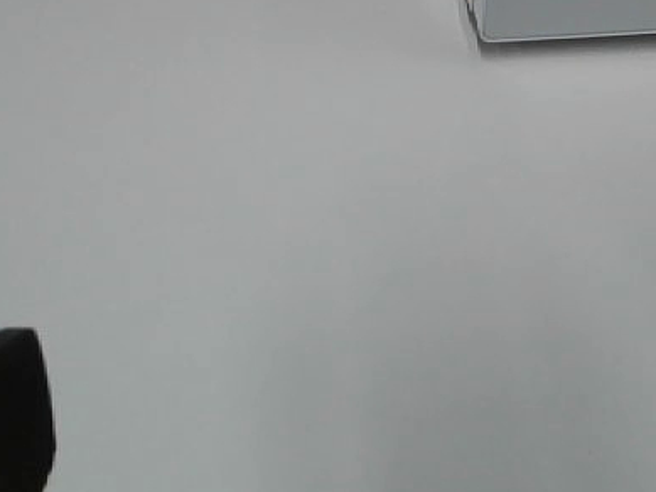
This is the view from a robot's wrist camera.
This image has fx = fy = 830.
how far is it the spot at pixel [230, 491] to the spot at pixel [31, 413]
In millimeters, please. roughly 265 mm
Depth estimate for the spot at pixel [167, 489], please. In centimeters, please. Around 37.4 cm.
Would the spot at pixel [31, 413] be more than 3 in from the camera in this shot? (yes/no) yes
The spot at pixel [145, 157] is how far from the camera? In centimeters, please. It's 48.7 cm away.
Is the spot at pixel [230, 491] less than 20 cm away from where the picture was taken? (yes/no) no
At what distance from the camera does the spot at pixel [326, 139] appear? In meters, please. It's 0.486 m away.
